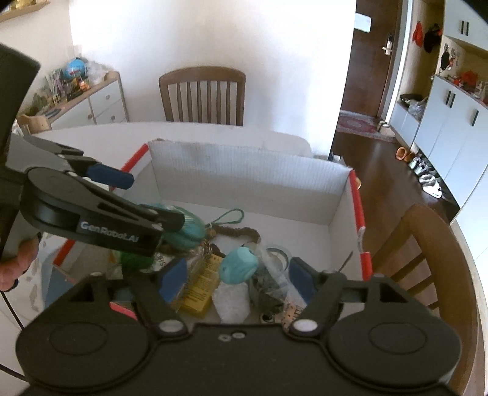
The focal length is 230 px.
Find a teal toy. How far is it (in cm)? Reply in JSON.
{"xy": [239, 264], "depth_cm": 20.0}
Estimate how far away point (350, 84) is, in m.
2.263
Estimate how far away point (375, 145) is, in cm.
205.0
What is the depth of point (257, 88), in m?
1.103
